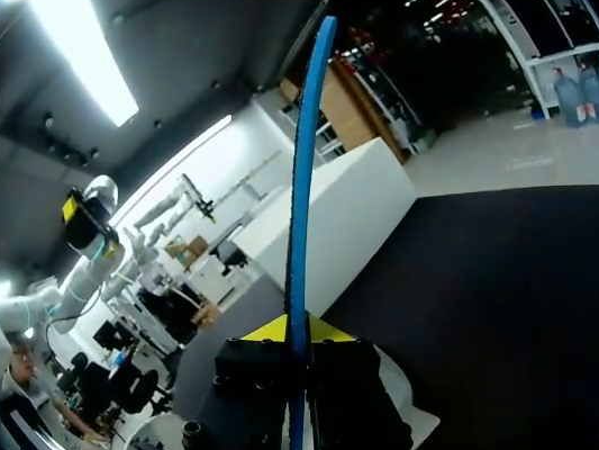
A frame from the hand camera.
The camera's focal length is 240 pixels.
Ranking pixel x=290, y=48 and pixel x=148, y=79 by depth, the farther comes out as pixel x=290, y=48.
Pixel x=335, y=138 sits 449 centimeters from the camera.
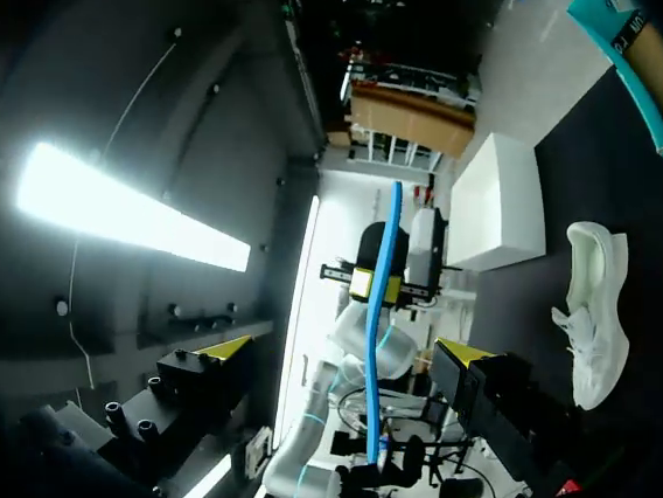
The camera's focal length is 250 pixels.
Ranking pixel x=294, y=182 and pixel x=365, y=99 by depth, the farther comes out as pixel x=294, y=182.
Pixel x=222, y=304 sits 362 centimeters from the camera.
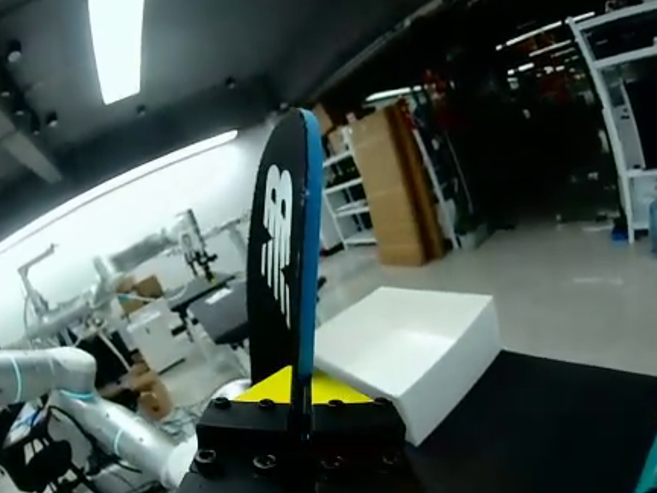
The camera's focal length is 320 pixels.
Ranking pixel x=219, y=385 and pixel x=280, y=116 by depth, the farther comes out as pixel x=280, y=116.
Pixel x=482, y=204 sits 345 centimeters from the camera.
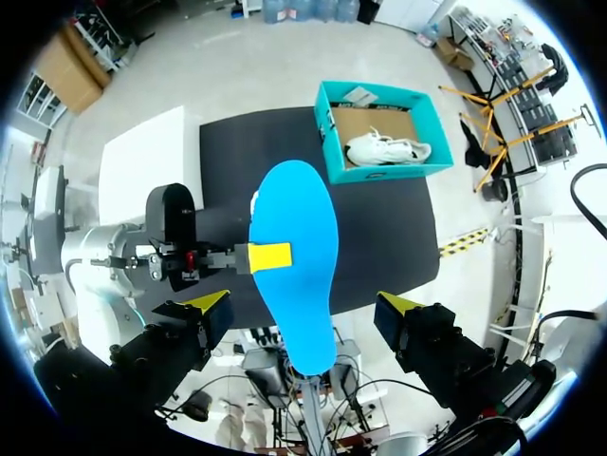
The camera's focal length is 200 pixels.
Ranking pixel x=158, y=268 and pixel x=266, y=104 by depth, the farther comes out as pixel x=266, y=104.
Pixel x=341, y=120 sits 62 centimeters from the camera.
